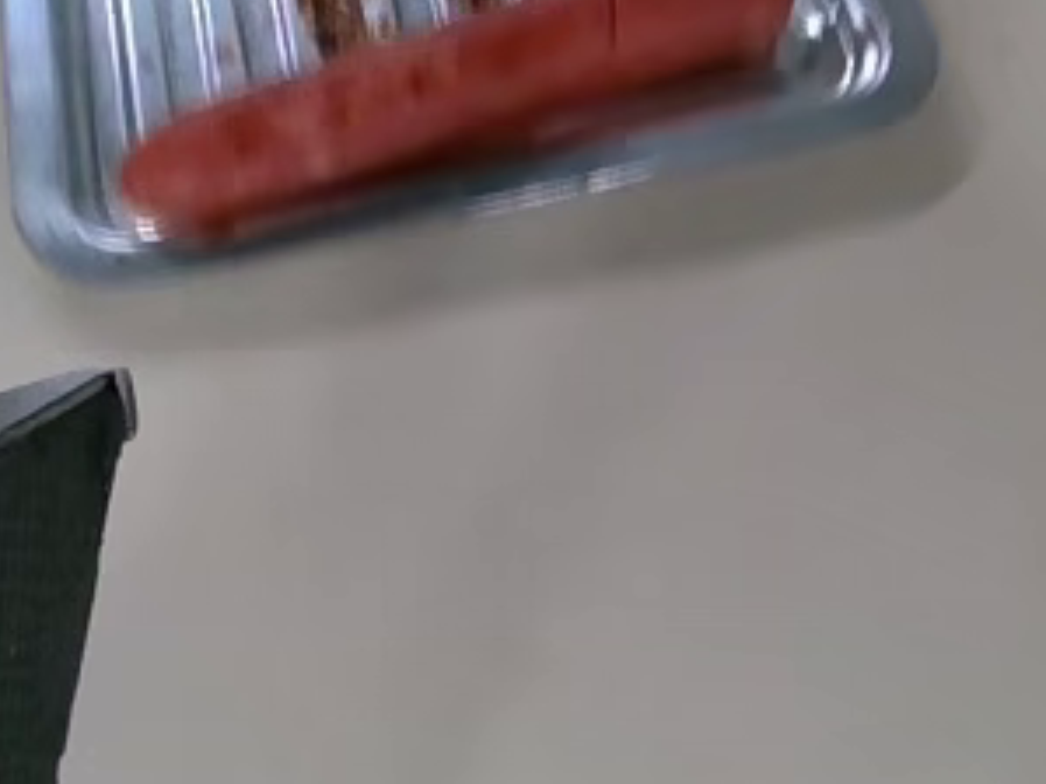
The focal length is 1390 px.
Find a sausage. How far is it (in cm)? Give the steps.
Position in the image: (467, 85)
Edges: (439, 29), (482, 162)
Apparent size = √((482 - 439)² + (162 - 29)²) = 140 px
Actual size ≈ 2.1 cm
Depth = focal length × actual size / apparent size = 1390 × 2.1 / 140 = 20.9 cm
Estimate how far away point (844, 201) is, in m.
0.212
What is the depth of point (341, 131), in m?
0.203
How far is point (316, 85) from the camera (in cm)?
20.5
